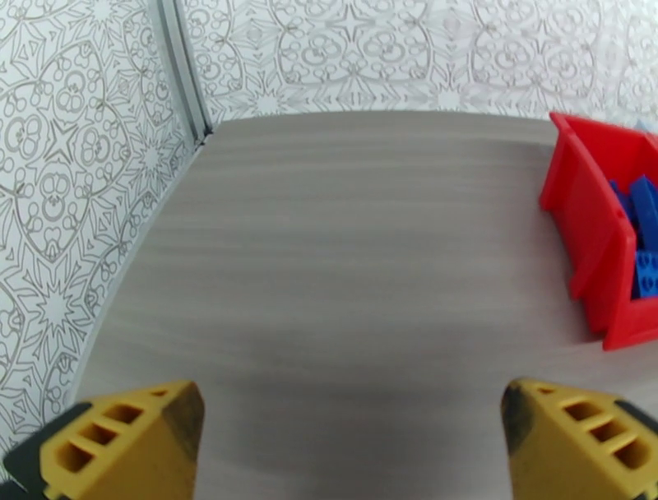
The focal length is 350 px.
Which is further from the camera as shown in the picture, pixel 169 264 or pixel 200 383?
pixel 169 264

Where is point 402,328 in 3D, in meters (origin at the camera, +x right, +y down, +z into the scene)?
(0.034, 0.053, 0.201)

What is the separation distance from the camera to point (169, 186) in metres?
0.416

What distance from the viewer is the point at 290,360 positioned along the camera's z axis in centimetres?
19.1

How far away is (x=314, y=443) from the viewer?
0.155 metres

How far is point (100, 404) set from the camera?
0.061 m

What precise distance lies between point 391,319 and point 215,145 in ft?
0.982

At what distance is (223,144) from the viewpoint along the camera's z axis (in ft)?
1.244

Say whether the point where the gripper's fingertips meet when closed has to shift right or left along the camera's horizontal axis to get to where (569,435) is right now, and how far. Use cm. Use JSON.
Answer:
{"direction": "right", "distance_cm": 4.9}

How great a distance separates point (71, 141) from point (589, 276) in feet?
1.451

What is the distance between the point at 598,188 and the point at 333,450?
0.211 meters

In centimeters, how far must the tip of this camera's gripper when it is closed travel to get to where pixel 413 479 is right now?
9.1

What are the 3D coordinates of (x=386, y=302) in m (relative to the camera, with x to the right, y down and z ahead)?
(0.026, 0.039, 0.215)

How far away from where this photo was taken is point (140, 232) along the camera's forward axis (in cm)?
35.9

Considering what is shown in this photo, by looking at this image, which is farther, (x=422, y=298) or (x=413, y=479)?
(x=422, y=298)

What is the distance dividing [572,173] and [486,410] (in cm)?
17.3

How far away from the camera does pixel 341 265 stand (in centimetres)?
23.9

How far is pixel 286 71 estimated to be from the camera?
40.0cm

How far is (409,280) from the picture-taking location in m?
0.225

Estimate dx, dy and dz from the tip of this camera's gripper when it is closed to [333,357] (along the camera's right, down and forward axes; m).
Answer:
(-0.009, 0.019, 0.100)

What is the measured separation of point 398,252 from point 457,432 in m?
0.131

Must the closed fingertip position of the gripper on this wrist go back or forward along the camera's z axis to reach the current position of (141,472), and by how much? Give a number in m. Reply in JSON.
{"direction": "back", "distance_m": 0.037}

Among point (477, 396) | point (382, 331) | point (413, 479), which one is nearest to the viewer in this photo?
point (413, 479)

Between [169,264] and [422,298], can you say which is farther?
[169,264]

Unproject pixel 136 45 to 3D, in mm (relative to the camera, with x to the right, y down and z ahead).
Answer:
(-254, -236, 302)

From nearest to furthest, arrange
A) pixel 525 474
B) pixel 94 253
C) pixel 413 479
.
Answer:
pixel 525 474, pixel 413 479, pixel 94 253

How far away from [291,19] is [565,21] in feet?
1.152
